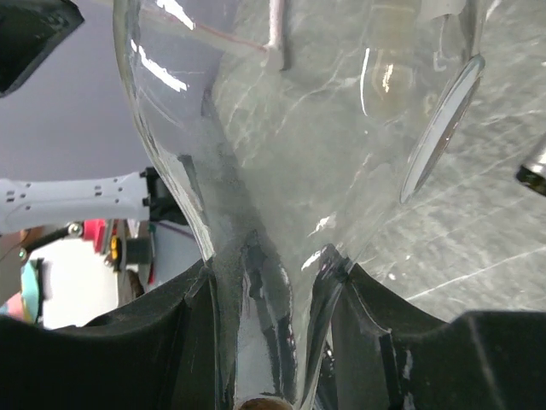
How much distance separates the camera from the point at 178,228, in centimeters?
90.5 cm
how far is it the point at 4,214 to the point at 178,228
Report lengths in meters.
0.418 m
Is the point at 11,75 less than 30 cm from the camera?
yes
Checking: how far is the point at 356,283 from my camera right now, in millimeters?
97 mm
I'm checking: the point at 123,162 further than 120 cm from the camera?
no
